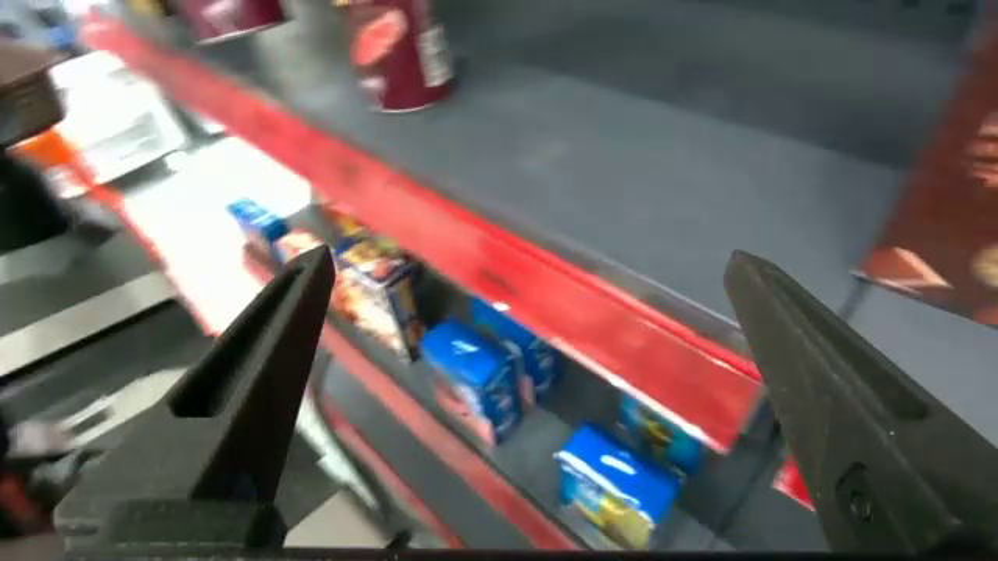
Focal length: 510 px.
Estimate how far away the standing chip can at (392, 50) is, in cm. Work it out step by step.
Real span ≈ 6.2 cm
Endpoints: (351, 62), (444, 36)
Apparent span = √((444 − 351)² + (62 − 36)²) = 97 px
Depth = focal length × real span / apparent span = 510 × 6.2 / 97 = 32.6 cm
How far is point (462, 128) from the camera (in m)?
0.317
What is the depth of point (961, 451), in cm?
7.0
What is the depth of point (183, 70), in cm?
46.6
